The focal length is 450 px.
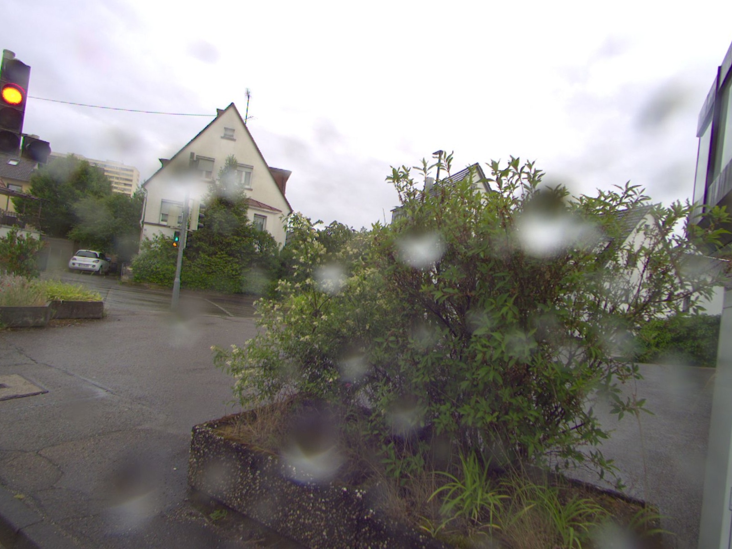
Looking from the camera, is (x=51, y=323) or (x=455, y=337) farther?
(x=51, y=323)

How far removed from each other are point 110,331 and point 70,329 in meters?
0.60

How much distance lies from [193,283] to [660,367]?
24286 mm

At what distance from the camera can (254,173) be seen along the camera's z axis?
91.9ft

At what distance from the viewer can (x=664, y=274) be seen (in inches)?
85.3

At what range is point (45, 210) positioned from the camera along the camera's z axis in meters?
36.0

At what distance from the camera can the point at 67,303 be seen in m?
8.16

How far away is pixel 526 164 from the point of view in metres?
2.19

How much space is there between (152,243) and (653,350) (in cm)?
2527

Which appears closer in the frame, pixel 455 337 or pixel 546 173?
pixel 546 173

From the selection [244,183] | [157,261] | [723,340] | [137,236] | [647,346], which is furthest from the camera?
[137,236]

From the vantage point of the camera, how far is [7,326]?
6.69m

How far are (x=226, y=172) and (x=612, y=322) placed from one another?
84.8 feet

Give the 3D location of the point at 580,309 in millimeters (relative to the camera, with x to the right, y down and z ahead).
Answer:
(939, 147, 1962)

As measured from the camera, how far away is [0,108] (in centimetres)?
539

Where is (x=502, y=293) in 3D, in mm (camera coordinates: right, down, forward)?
(681, 94, 2244)

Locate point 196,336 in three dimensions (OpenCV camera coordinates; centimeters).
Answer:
(-310, 109, 827)

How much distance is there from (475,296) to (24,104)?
605cm

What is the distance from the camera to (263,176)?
92.4 ft

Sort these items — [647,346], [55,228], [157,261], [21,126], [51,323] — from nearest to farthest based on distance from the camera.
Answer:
[647,346] < [21,126] < [51,323] < [157,261] < [55,228]

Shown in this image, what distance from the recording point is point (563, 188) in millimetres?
2480

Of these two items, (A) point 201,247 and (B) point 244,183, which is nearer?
(A) point 201,247

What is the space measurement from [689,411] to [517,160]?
6018mm
